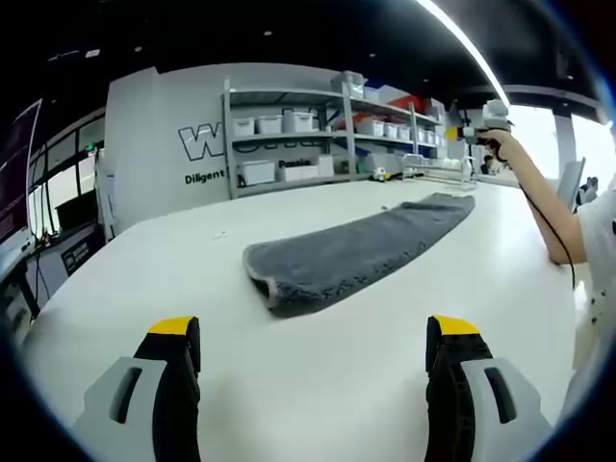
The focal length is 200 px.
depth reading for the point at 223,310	19.0 centimetres
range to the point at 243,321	17.4 centimetres
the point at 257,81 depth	228.5 centimetres
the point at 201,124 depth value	211.8 centimetres
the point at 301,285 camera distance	19.7 centimetres
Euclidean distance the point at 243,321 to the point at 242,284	7.4 centimetres
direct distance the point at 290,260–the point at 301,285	7.6 centimetres
